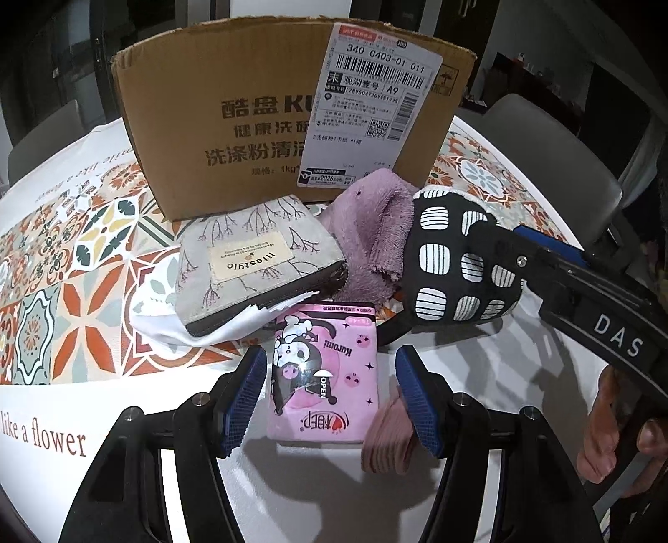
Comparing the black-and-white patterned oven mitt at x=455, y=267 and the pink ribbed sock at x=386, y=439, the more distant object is the black-and-white patterned oven mitt.
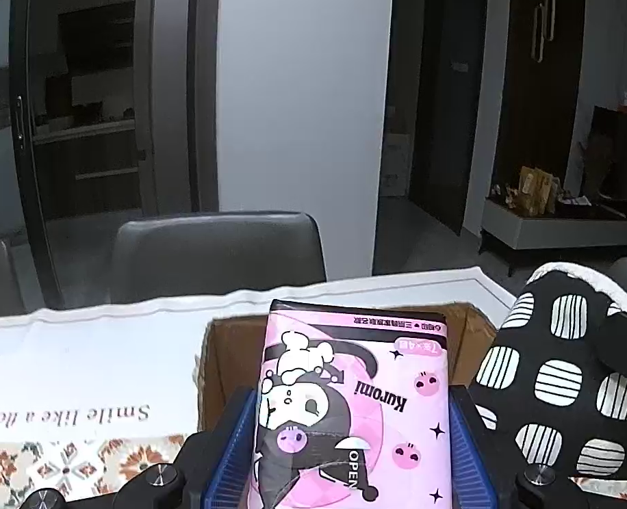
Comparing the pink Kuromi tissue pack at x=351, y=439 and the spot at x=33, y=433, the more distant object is the spot at x=33, y=433.
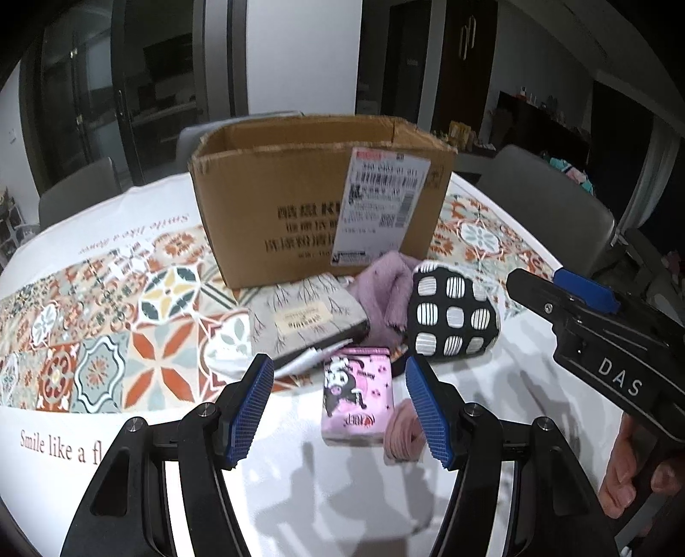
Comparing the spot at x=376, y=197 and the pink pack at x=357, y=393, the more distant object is the spot at x=376, y=197.
